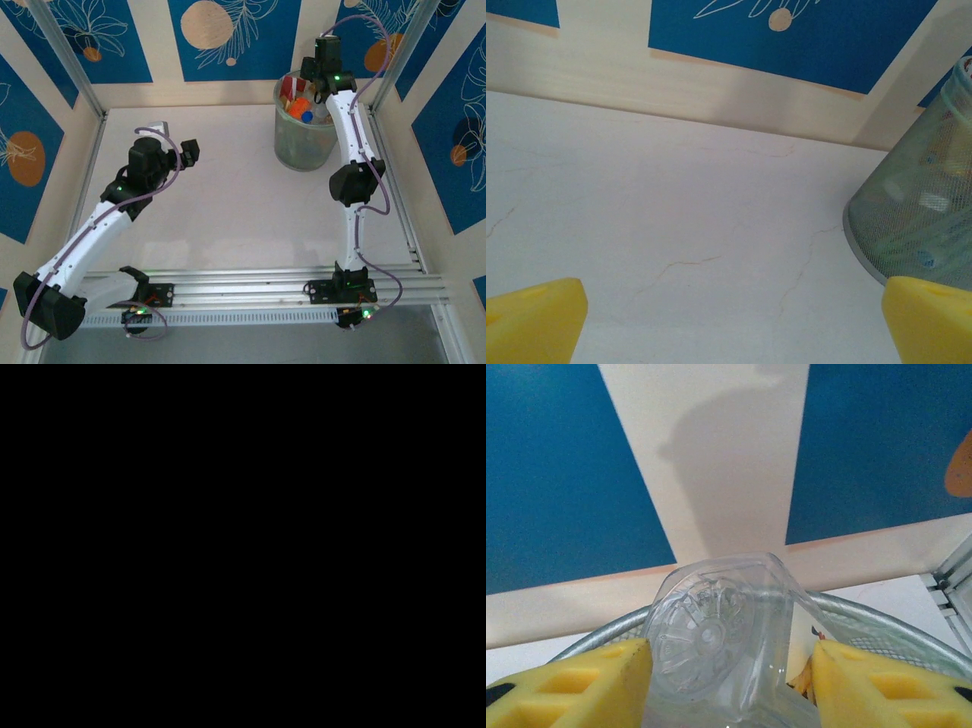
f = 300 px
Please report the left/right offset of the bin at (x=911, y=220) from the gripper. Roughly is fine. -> 22 centimetres to the right.
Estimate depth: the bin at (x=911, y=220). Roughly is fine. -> ~37 centimetres.
